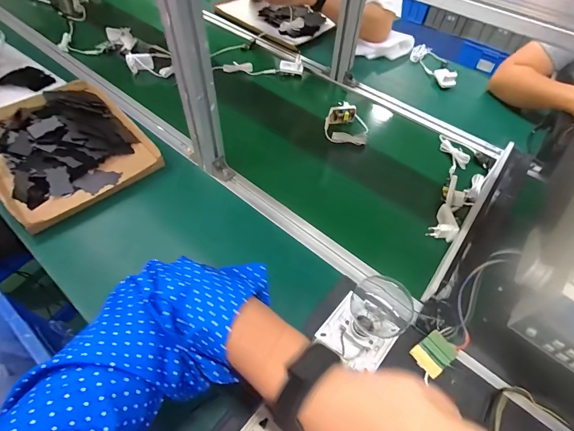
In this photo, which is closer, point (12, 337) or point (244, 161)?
point (12, 337)

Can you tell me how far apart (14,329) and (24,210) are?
274 mm

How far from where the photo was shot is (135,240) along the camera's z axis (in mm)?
682

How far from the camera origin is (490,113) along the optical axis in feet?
2.659

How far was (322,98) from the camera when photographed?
0.914 metres

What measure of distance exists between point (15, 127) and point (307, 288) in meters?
0.621

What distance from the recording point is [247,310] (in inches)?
11.29

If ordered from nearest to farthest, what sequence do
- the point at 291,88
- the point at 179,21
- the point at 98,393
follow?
1. the point at 98,393
2. the point at 179,21
3. the point at 291,88

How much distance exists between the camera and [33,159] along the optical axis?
1.980 feet

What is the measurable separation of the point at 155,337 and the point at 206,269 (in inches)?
3.02

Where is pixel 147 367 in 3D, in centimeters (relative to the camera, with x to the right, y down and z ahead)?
(-12.0, 13.1, 28.3)

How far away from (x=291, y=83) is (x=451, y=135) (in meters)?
0.443

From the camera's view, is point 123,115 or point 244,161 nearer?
point 123,115

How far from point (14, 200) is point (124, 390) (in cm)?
48.8

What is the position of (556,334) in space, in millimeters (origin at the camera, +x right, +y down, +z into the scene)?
(266, 118, 316)

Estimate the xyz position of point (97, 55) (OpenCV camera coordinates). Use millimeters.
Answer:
(-518, -438, 902)

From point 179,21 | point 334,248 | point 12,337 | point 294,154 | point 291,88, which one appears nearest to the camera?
point 179,21

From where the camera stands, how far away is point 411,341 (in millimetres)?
446

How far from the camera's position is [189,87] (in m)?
0.492

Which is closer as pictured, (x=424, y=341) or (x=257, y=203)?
(x=424, y=341)

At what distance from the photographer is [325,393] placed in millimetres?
219

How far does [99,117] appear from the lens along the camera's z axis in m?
0.701

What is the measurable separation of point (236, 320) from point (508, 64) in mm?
907
